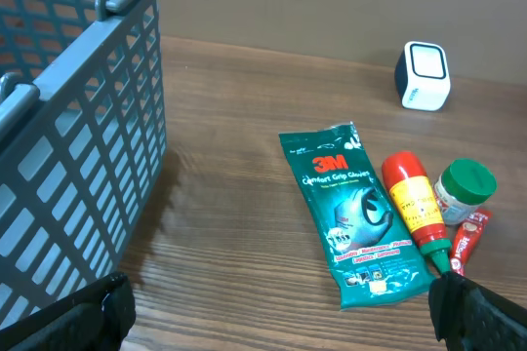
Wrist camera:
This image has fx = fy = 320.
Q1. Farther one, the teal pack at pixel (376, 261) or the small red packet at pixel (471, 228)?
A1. The small red packet.

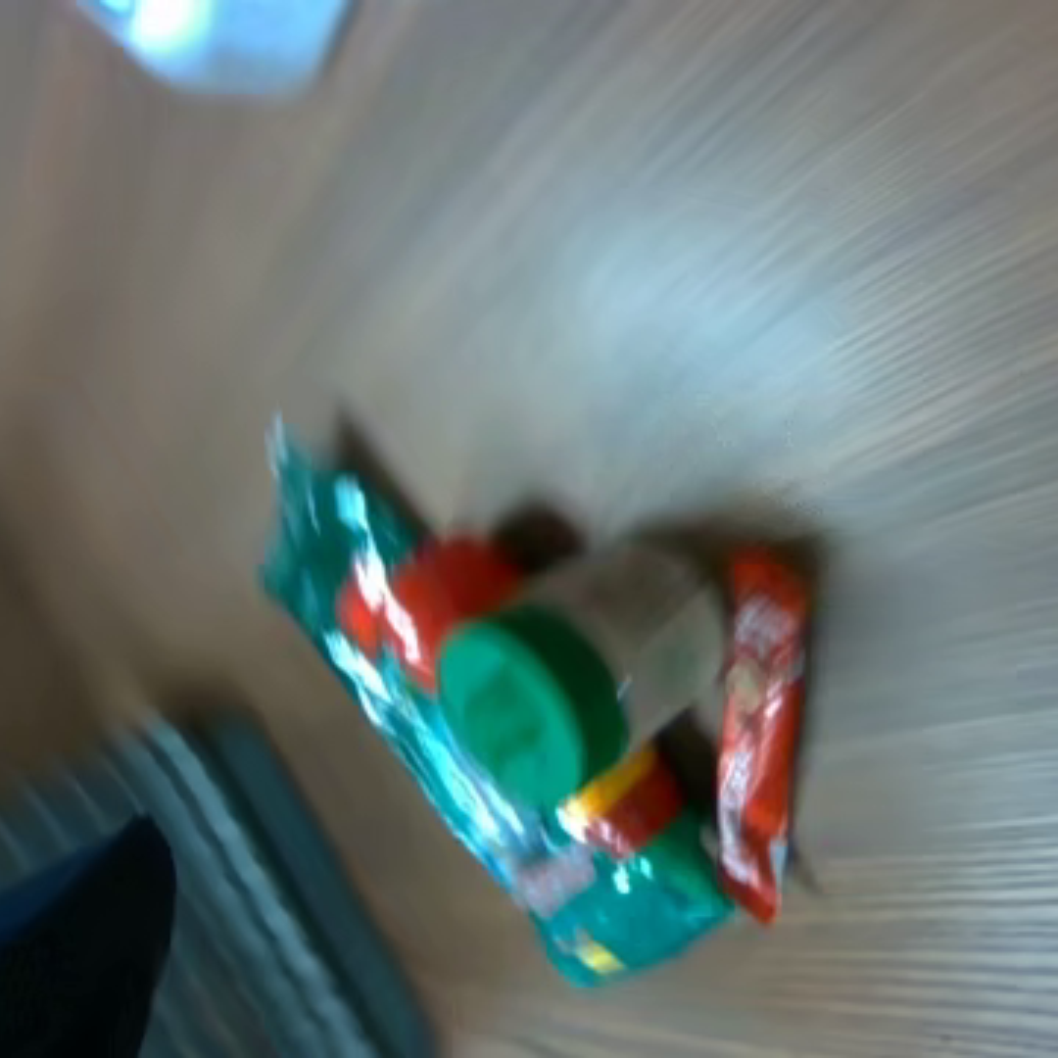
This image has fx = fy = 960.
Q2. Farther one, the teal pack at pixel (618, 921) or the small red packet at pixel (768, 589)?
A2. The teal pack.

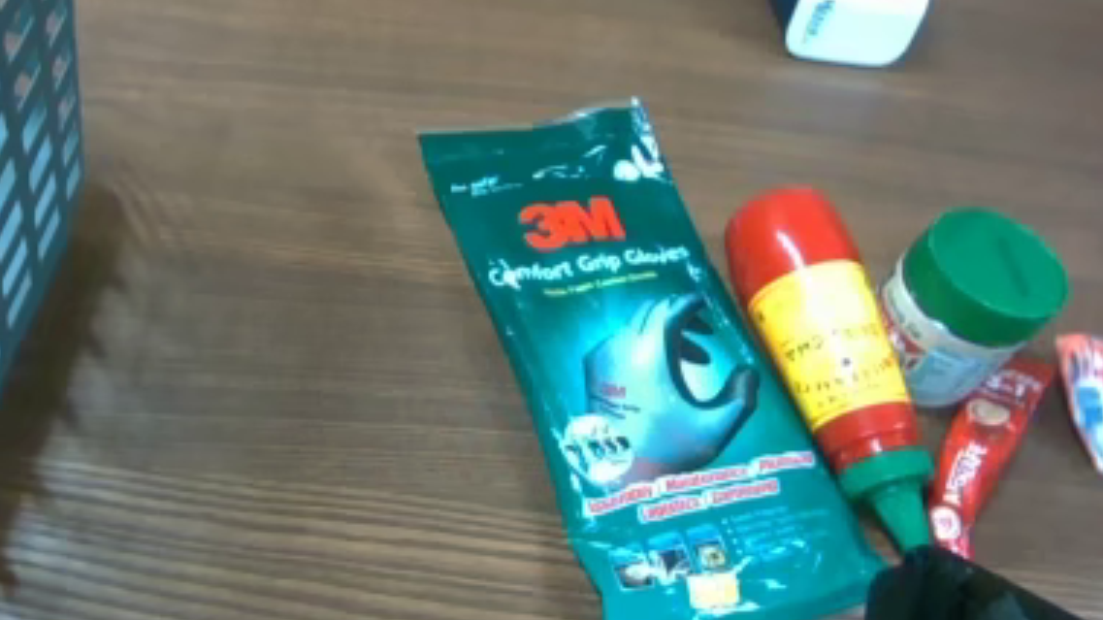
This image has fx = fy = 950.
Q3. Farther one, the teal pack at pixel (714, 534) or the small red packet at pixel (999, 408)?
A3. The small red packet.

